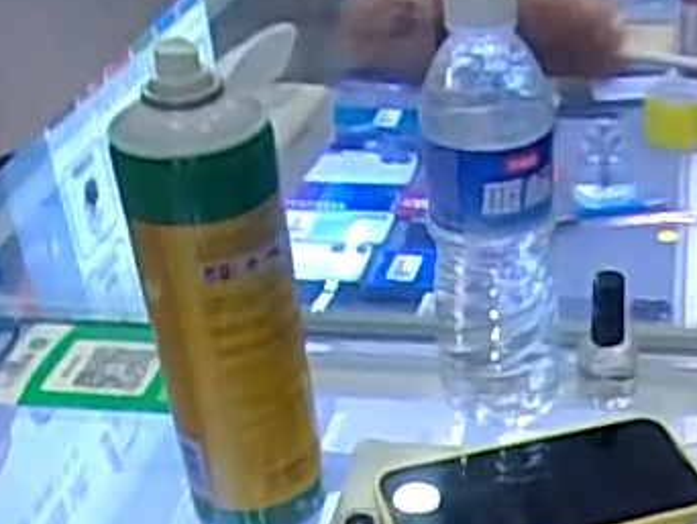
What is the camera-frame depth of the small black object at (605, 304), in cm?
63.4
